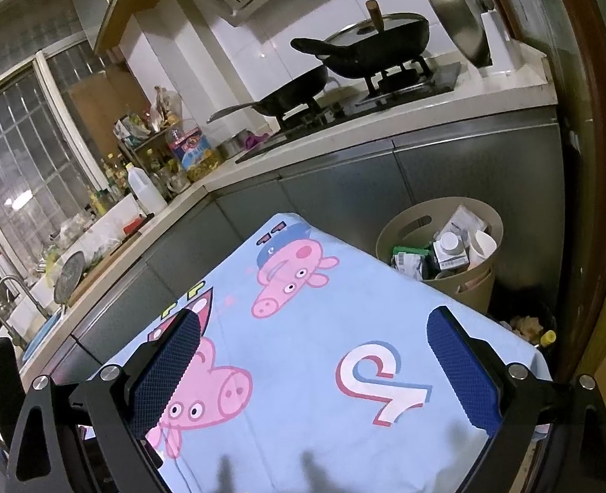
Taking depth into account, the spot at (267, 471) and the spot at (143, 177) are 47.3 in apart.
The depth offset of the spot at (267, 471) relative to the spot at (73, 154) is -36.4 in.
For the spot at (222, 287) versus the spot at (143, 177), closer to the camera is the spot at (222, 287).
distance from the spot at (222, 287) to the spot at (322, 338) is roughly 11.6 in
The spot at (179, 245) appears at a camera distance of 39.1 in.
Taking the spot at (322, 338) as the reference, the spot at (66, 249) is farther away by 27.6 in.
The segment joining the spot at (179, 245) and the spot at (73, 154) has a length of 38.8 in.
